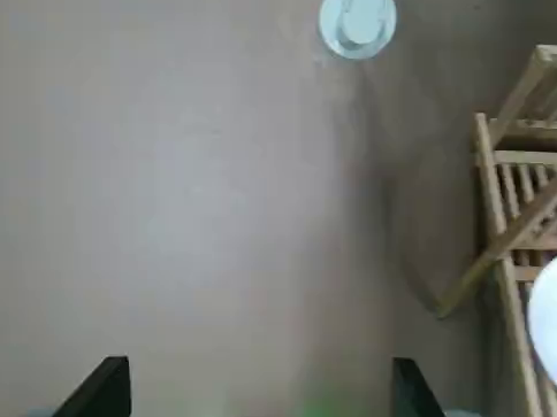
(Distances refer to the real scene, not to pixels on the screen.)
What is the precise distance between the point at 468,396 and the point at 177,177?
0.573 m

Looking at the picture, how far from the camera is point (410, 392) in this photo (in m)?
0.115

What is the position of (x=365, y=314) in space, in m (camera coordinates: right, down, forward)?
(0.132, 0.160, 0.669)

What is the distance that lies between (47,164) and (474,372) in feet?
2.330

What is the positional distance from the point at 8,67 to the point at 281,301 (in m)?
0.486

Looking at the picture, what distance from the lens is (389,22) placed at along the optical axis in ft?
1.149

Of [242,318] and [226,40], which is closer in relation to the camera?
[226,40]

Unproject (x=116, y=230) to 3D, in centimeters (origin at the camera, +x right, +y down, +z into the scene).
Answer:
(-23.1, 3.2, 64.3)

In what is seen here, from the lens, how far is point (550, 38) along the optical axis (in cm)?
56.3

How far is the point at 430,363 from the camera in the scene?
0.690 metres

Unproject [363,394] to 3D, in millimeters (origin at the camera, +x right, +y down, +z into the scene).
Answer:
(136, 301, 707)

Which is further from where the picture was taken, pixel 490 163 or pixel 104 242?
pixel 104 242

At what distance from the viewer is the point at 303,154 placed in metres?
0.608

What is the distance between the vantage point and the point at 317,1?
1.829 ft

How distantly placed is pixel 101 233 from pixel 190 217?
13.2cm

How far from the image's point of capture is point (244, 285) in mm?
662

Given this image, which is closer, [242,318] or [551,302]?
[551,302]

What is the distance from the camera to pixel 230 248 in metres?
0.647

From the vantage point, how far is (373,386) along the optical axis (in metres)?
0.702

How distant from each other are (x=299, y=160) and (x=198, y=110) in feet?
0.491

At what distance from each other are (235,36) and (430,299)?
462mm

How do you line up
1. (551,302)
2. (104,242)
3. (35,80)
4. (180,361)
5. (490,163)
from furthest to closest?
(180,361)
(104,242)
(35,80)
(490,163)
(551,302)

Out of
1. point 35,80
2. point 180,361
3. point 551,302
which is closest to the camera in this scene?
point 551,302
